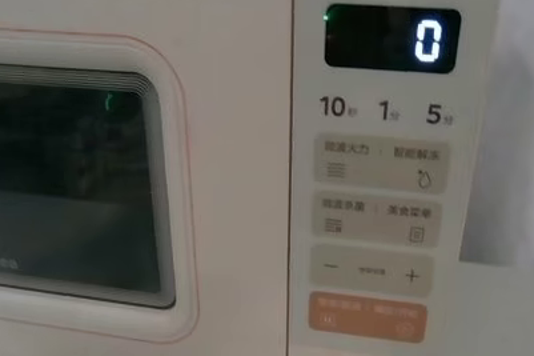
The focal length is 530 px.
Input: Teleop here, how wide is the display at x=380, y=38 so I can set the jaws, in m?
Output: I'd estimate 0.023 m.
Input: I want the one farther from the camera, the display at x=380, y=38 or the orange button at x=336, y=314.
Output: The orange button sits farther back.
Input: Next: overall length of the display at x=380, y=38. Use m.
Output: Looks like 0.052 m.
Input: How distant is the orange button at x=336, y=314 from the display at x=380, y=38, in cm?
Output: Somewhere around 13.1 cm.
